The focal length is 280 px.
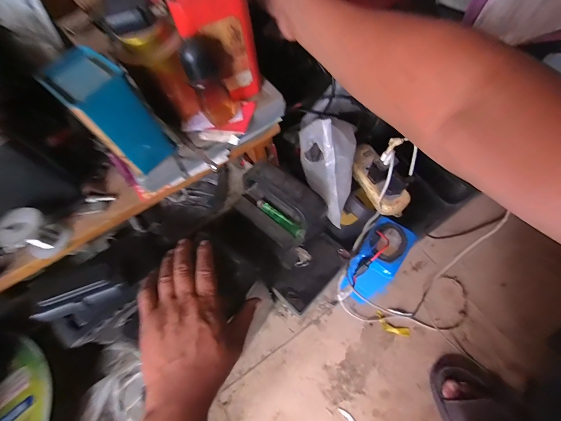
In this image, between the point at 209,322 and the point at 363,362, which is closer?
the point at 209,322

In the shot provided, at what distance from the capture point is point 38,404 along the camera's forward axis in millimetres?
373

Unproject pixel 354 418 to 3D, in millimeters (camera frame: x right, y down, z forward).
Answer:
(154, 434, 584)

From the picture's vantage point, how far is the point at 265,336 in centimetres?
65.6

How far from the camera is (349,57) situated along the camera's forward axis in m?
0.286

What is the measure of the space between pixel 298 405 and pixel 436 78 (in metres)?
0.651

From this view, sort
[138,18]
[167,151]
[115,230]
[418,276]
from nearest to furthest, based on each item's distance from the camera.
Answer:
[138,18], [167,151], [115,230], [418,276]

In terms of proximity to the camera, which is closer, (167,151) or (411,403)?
(167,151)

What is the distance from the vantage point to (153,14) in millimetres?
306

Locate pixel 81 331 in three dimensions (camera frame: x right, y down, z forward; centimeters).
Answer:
(-23.5, 14.3, 33.0)

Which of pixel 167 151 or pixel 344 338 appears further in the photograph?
pixel 344 338

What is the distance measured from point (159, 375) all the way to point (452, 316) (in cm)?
64.9

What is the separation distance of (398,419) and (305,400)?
0.195m

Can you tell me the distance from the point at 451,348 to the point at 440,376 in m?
0.069

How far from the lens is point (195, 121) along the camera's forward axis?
408 mm

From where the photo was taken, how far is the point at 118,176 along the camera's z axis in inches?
16.54

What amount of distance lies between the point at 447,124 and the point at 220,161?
297 mm

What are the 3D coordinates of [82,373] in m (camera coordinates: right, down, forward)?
(-0.345, 0.285, 0.487)

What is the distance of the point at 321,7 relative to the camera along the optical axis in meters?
0.302

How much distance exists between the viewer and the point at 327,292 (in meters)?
0.692

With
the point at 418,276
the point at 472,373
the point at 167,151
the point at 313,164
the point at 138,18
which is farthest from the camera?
the point at 418,276

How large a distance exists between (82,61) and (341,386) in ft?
2.333

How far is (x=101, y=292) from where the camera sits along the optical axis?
13.01 inches
